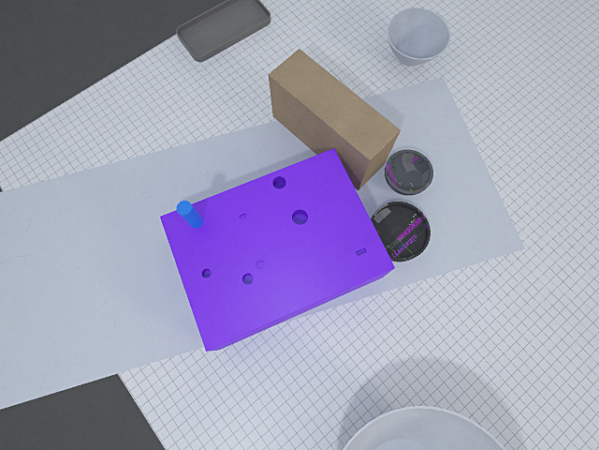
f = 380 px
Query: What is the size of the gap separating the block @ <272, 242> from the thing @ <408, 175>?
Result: 5 centimeters
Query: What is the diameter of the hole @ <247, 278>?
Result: 1 centimeter
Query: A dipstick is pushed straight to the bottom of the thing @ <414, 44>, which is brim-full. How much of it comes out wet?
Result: 4 centimeters
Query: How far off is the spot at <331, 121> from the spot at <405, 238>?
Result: 16 centimeters
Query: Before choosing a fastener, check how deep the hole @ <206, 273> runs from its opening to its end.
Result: 1 centimeter
